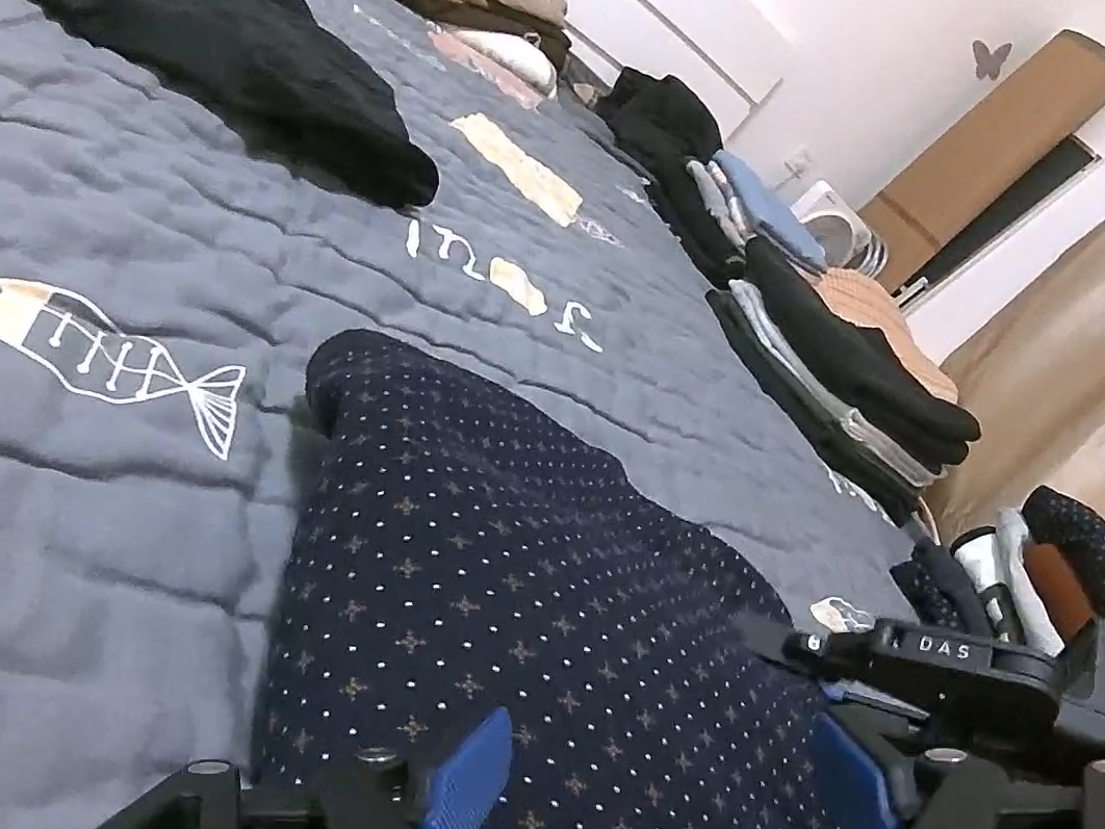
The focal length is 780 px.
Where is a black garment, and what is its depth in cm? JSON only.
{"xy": [869, 381], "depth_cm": 86.4}
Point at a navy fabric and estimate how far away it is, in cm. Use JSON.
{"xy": [476, 554], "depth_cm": 20.5}
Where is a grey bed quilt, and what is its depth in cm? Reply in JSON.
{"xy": [48, 532], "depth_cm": 16.8}
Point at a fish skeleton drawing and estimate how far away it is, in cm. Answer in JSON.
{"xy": [59, 330], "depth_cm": 20.7}
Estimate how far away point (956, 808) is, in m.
0.085
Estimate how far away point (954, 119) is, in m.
2.085
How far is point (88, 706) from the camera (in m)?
0.152
